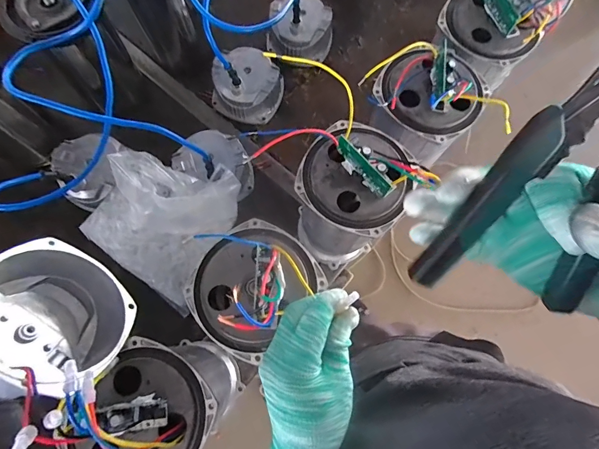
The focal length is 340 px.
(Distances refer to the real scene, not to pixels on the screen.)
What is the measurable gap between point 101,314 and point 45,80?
58.9 cm

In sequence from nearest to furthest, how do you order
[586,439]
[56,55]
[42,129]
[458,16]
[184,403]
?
[586,439], [184,403], [458,16], [56,55], [42,129]

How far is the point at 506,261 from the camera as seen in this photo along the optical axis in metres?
0.251

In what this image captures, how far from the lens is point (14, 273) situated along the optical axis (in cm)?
34.3

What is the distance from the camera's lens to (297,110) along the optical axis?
2.367 feet

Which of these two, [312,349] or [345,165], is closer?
[312,349]

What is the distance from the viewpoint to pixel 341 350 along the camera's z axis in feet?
0.988

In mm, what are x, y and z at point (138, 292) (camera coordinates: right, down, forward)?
(-270, 115, 578)

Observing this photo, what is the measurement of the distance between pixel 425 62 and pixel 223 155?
13.32 inches

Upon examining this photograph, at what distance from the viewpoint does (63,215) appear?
0.621 meters

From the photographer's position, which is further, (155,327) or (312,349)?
(155,327)

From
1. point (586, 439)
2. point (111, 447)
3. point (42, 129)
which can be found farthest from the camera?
point (42, 129)

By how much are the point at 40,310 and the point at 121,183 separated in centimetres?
20.7

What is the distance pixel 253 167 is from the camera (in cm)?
64.6

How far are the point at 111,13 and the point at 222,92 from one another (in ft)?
0.967

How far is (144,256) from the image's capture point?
1.780 feet

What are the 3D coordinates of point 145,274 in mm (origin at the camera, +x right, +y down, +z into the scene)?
(-250, 81, 560)

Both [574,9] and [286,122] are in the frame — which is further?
[574,9]

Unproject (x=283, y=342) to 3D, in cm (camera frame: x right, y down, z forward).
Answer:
(-1.4, 10.0, 29.3)

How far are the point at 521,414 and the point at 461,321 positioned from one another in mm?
1187

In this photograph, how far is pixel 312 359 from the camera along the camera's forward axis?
0.278 meters

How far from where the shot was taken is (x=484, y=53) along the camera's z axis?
1.549ft

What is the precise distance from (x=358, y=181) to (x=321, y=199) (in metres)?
0.050
